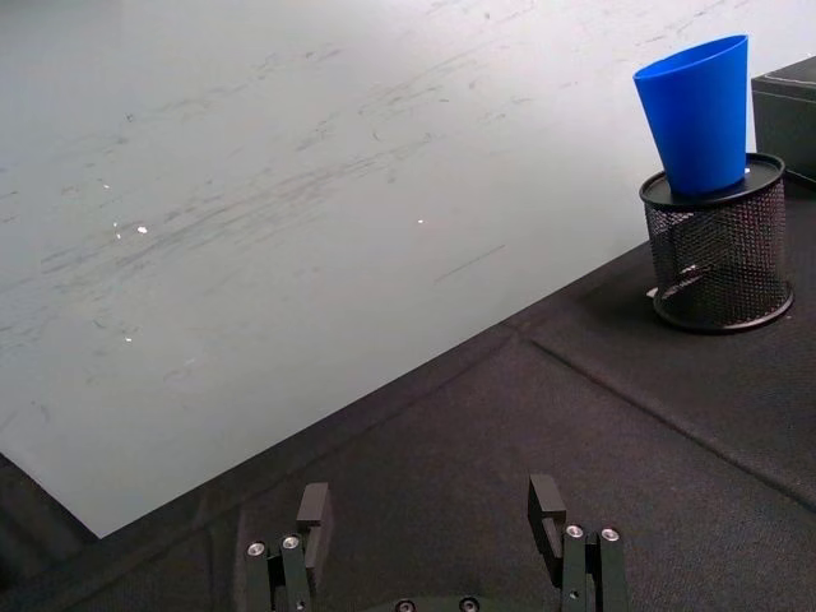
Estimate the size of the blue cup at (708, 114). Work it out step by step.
True span ≈ 9.4 cm
Edges: (687, 50), (732, 183)
Span in pixels = √((732 − 687)² + (183 − 50)²) = 140 px
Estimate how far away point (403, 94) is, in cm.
64.4
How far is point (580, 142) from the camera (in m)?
0.741
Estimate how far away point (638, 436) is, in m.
0.296
